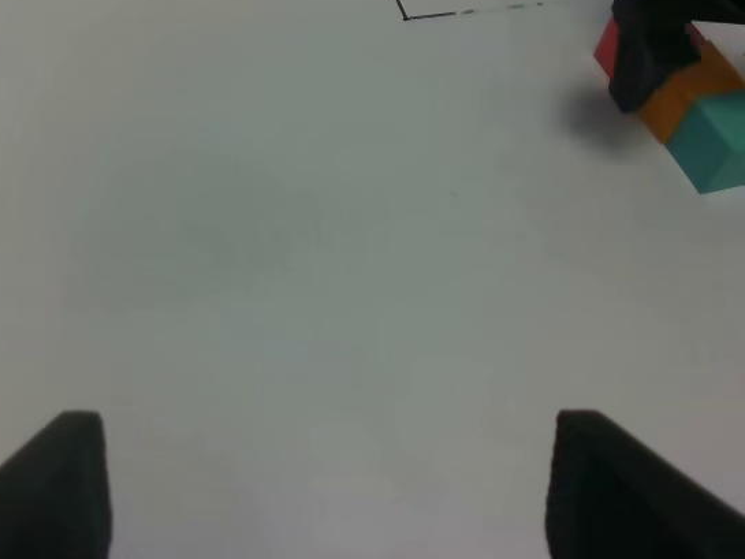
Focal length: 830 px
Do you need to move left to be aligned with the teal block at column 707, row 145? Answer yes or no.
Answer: no
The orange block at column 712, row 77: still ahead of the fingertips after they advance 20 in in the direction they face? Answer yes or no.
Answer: no
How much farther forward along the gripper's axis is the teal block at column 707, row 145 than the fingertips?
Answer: Roughly 12.7 in.
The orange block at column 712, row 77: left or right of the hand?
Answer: Right, as far as I can tell.
